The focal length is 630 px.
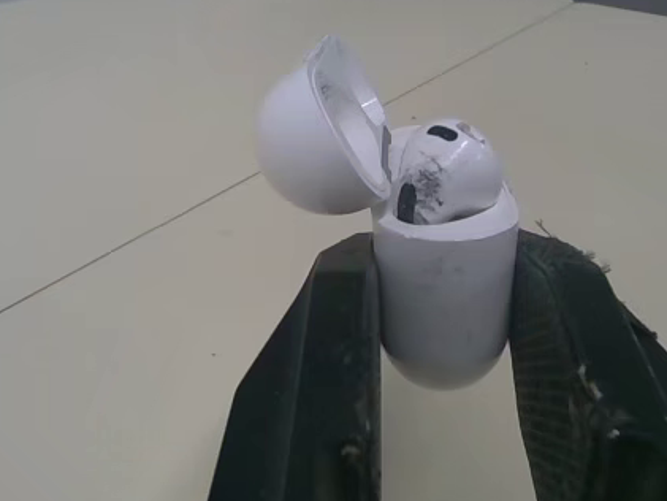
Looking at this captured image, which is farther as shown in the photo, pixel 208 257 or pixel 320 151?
pixel 208 257

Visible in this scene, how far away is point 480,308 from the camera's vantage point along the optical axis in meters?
0.08

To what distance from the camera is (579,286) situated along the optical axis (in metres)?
0.07

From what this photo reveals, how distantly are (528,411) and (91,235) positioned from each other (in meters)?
0.22

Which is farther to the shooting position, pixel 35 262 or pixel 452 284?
pixel 35 262

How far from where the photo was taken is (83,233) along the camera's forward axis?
26.3cm

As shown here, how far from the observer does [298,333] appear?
70 millimetres

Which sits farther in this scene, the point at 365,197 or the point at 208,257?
the point at 208,257

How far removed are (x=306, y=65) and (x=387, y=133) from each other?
0.01 metres

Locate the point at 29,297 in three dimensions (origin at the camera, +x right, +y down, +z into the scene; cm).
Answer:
(-10.7, 1.6, 23.2)

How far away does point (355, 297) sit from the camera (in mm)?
73

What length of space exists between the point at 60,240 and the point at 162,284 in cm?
5.6

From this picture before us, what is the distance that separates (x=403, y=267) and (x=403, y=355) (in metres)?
0.01

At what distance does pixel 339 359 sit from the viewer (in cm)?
6.6

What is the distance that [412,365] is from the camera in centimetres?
8.6

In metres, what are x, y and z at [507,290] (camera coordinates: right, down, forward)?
(0.023, 0.005, 0.082)

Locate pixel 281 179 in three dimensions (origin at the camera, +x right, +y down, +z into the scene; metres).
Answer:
(-0.006, -0.009, 0.078)

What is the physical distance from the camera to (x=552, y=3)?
57.0 centimetres

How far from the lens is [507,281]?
0.267 ft
